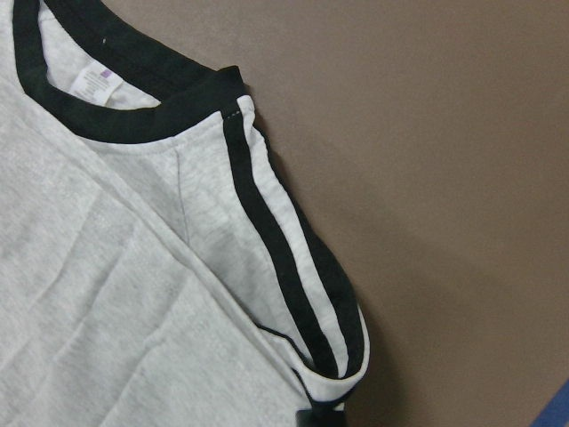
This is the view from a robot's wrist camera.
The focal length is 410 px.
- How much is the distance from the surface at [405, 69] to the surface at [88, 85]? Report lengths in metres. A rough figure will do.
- roughly 0.18 m
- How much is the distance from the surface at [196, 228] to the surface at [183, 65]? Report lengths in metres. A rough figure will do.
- roughly 0.09 m
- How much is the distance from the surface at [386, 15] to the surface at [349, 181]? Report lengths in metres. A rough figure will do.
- roughly 0.09 m
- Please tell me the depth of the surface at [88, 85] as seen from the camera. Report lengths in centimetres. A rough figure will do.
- roughly 24 cm
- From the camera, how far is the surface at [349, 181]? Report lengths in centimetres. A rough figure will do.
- roughly 20 cm
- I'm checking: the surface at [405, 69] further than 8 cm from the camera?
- yes
